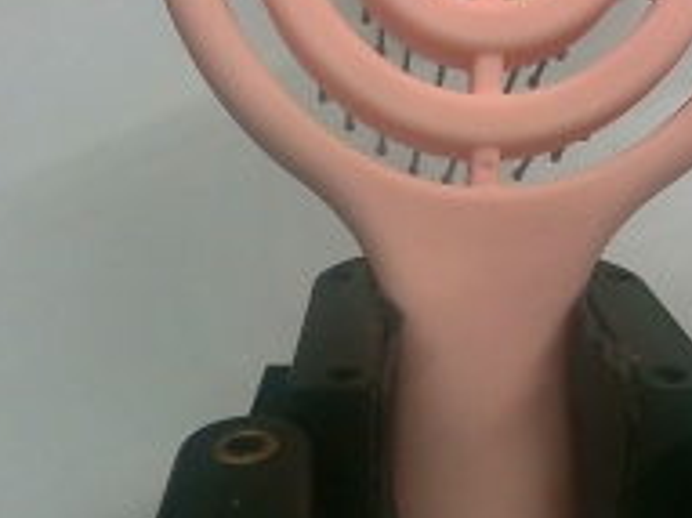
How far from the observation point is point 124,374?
0.697 ft

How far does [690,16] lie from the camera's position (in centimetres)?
7.4

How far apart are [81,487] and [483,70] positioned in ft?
0.52

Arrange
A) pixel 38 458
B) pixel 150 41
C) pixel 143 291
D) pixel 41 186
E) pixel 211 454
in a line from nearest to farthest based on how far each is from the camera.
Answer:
pixel 211 454
pixel 38 458
pixel 143 291
pixel 41 186
pixel 150 41

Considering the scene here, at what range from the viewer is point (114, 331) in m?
0.22

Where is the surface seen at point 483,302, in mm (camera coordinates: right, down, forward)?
(14, 5, 80)

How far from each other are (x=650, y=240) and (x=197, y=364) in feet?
0.42

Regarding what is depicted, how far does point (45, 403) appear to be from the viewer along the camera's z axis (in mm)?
211

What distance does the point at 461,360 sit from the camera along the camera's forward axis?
3.18 inches

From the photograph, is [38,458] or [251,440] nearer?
[251,440]

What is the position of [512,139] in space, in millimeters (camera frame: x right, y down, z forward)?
(17, -12, 81)

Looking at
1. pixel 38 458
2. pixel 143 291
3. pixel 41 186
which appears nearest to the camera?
pixel 38 458

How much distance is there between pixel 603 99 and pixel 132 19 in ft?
0.83

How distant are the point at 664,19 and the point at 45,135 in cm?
23.5

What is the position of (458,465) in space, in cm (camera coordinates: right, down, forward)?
(1.2, 2.2, 8.0)

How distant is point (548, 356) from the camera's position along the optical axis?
0.08m

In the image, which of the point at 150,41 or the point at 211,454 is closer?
the point at 211,454

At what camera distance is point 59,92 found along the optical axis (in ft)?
0.92

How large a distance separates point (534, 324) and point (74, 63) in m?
0.25

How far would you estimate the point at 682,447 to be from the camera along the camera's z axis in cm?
6.7

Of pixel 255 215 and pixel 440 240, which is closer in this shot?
pixel 440 240

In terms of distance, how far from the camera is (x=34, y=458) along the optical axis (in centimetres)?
20.2

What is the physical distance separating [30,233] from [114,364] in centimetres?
5.7
